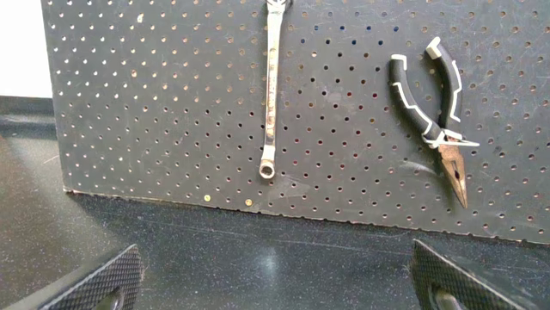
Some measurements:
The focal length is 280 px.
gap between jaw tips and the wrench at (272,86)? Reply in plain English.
Approximately 22.4cm.
